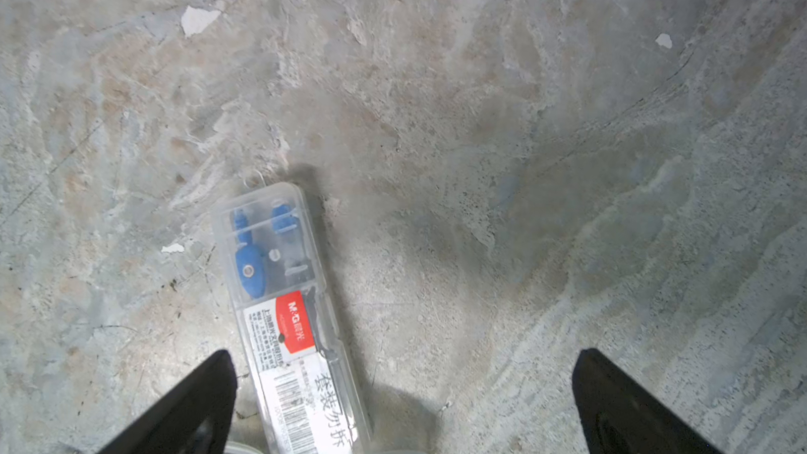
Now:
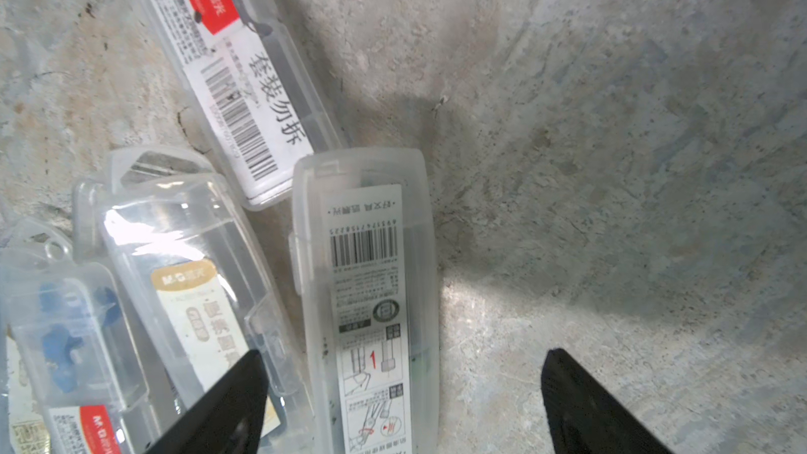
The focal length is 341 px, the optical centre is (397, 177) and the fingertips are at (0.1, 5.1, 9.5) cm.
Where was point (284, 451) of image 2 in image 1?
out of view
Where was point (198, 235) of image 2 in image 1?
out of view
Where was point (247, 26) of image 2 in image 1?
[319, 353]
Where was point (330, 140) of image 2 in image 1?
[364, 442]
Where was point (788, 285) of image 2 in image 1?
out of view
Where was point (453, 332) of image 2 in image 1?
out of view
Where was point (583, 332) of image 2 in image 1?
out of view
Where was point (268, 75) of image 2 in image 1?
[328, 390]
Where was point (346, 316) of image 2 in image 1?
out of view
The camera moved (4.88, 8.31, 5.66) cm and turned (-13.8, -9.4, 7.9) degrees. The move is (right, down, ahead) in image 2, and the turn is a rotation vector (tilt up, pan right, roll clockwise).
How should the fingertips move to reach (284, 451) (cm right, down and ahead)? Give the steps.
Match in image 1: out of view, so can't triangulate
Depth ≈ 14.6 cm
Right of the camera ≈ -4.9 cm
Down from the camera ≈ 11.0 cm
Offset = (right, down, depth) − fingertips = (-4.9, 11.0, 14.6) − (0.1, 5.1, 9.5) = (-5.0, 5.9, 5.1) cm
Between the fingers? no
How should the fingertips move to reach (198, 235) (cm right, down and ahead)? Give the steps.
Match in image 1: out of view, so can't triangulate
Depth ≈ 12.4 cm
Right of the camera = (x − centre x) × depth ÷ focal length = (198 − 397) × 12.4 ÷ 341 = -7.2 cm
Down from the camera = (y − centre y) × depth ÷ focal length = (235 − 177) × 12.4 ÷ 341 = 2.1 cm
Offset = (right, down, depth) − fingertips = (-7.2, 2.1, 12.4) − (0.1, 5.1, 9.5) = (-7.3, -3.0, 2.9) cm
Between the fingers? no
